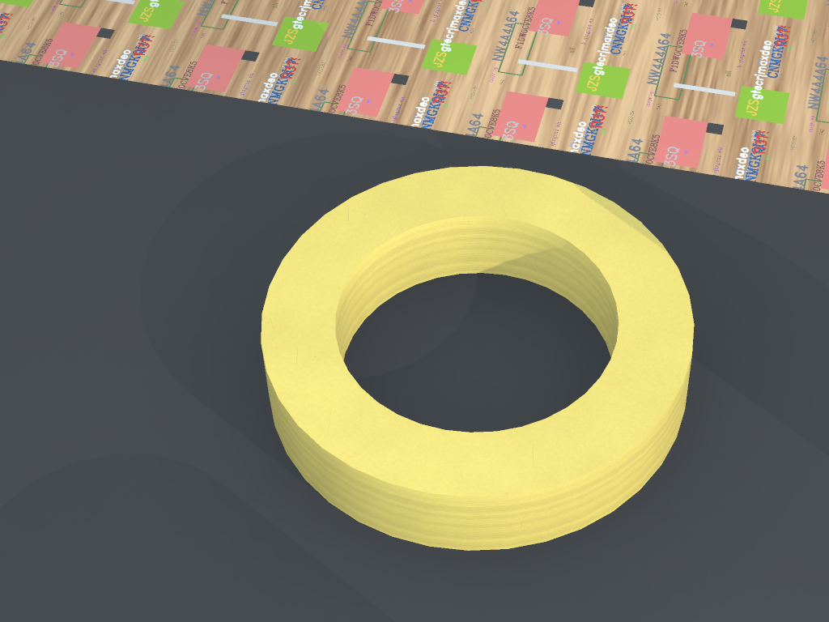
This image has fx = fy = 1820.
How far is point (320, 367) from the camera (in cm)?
47.9
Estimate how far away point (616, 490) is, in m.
0.469
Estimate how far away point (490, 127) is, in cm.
170.1
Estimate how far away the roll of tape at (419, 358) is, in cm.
48.2
